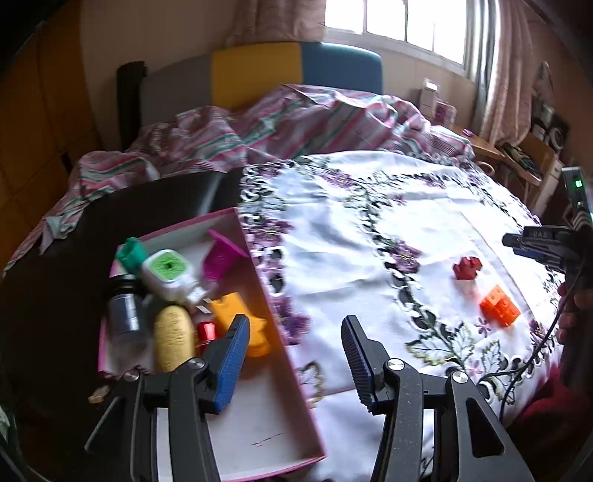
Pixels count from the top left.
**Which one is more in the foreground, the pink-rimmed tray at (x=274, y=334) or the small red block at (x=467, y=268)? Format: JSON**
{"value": "pink-rimmed tray"}

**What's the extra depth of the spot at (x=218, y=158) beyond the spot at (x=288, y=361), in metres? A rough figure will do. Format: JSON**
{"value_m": 0.40}

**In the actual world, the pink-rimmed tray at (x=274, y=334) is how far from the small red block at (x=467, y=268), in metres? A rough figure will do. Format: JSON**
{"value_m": 0.26}

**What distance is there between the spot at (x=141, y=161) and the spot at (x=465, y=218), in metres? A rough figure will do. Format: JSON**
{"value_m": 0.80}

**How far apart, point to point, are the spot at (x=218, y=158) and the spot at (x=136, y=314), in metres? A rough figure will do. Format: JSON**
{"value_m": 0.51}

